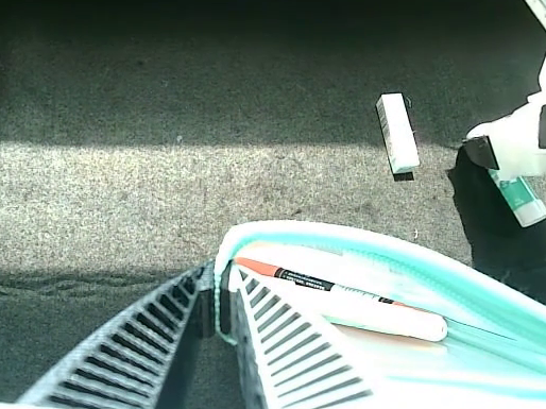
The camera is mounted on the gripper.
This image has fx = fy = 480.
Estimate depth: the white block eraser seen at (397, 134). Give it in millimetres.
344
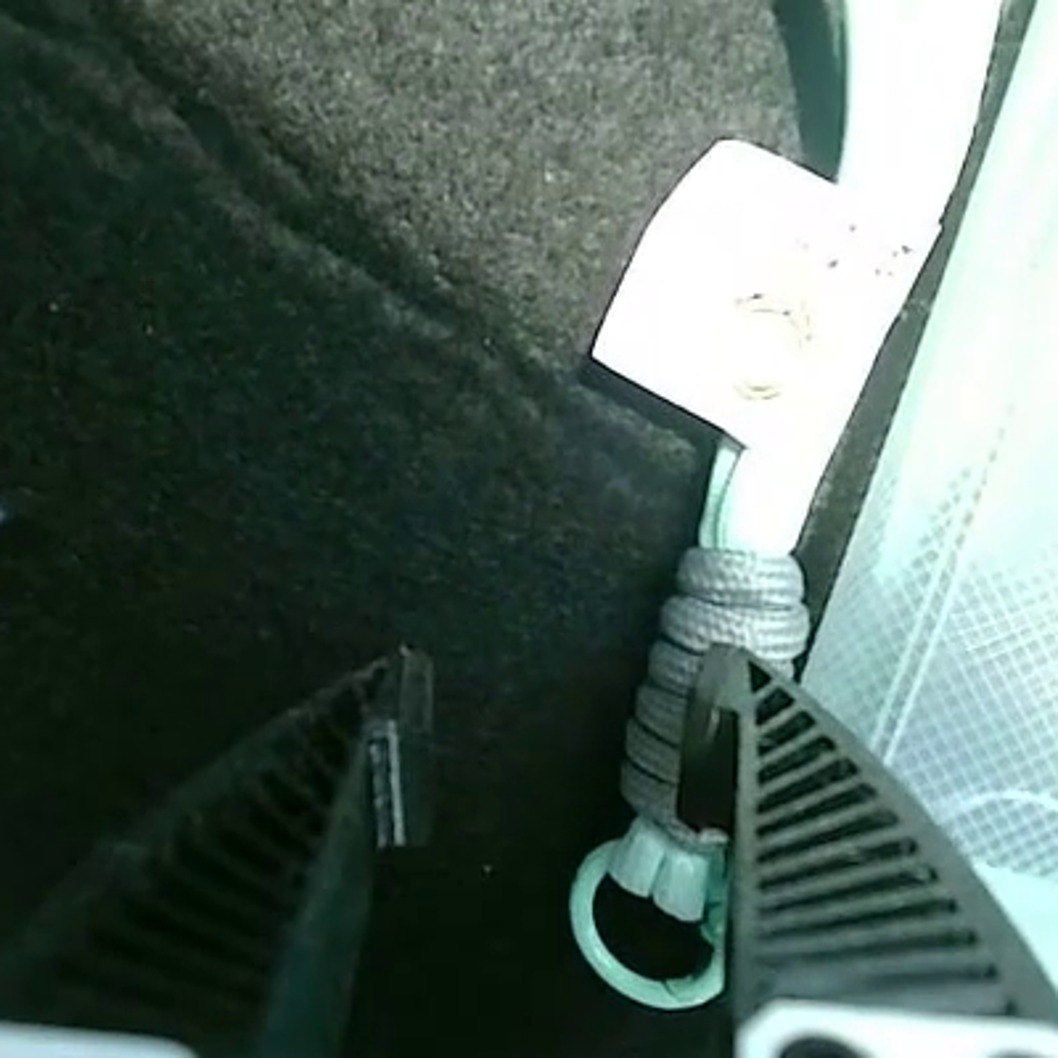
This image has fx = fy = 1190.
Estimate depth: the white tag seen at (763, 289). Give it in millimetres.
141
